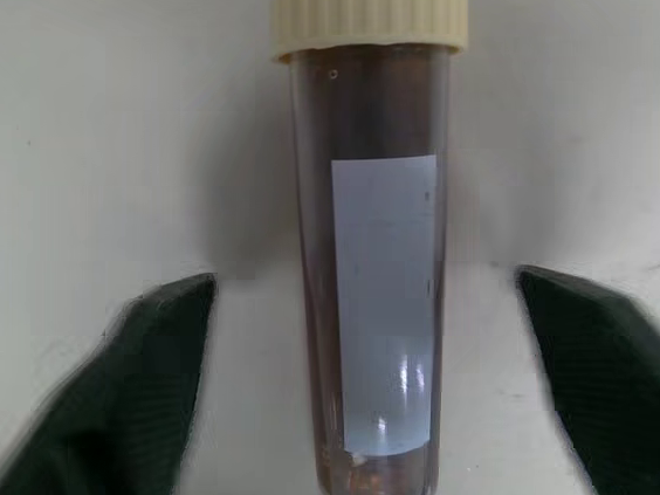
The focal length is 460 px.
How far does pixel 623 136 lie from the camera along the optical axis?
0.10 metres

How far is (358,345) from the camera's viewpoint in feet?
0.28

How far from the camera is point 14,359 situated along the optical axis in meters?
0.12

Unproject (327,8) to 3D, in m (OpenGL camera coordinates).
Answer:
(0.000, 0.035, -0.067)

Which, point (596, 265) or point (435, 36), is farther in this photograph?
point (596, 265)

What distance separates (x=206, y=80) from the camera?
0.312ft

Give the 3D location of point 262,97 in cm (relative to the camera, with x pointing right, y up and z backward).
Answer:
(-1.4, 3.1, -9.6)

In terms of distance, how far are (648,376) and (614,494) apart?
21 mm

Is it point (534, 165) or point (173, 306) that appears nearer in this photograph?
point (173, 306)

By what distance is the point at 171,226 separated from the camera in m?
0.10

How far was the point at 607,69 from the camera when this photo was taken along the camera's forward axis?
91 millimetres

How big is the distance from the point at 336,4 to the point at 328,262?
42 mm

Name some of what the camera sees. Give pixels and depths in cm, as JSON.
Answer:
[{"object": "cream cap", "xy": [370, 8], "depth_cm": 6.6}]

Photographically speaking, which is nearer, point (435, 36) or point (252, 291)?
point (435, 36)

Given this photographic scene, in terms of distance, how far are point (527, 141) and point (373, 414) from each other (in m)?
0.06

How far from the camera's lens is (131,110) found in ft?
0.32

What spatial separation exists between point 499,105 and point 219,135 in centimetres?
5.9

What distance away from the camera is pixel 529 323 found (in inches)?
3.59
